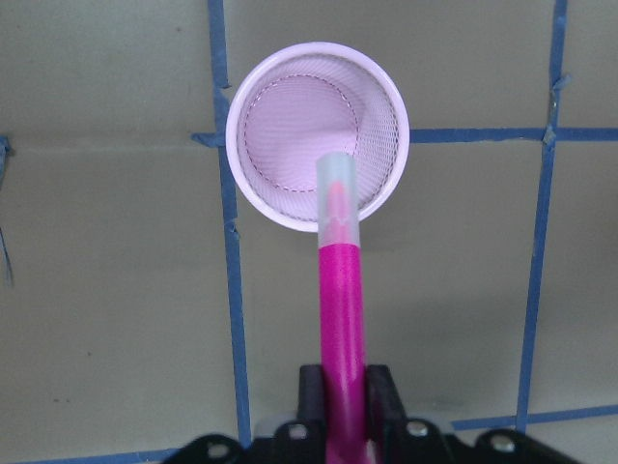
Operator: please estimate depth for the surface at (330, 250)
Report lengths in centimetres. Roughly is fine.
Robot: Depth: 16 centimetres.
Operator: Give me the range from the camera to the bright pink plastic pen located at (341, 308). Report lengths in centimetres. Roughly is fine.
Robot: It's about 15 centimetres away.
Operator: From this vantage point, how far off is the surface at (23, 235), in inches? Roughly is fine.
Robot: That's 12 inches.
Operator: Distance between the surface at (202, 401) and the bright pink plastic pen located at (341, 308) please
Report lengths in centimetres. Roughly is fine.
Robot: roughly 25 centimetres
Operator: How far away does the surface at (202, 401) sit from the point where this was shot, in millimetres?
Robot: Roughly 351 millimetres from the viewpoint.
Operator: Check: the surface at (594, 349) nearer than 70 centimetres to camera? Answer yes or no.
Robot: yes
